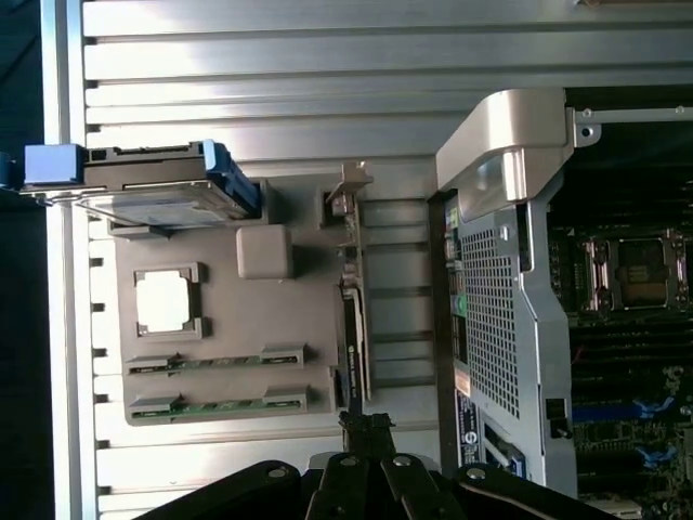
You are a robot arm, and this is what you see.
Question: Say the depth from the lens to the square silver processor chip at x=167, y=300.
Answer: Roughly 35.2 centimeters from the viewpoint.

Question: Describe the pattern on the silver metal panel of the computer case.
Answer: a grid of small holes

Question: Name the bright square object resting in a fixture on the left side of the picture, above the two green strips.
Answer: a processor chip

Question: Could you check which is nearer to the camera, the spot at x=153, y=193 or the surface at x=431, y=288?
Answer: The spot at x=153, y=193.

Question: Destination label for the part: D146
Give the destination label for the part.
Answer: D146

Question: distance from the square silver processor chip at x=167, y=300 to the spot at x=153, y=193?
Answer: About 14.2 centimeters.

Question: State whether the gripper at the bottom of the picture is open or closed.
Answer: The gripper appears to be closed.

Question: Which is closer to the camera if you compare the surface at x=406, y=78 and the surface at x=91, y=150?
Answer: Pretty sure it's the surface at x=91, y=150.

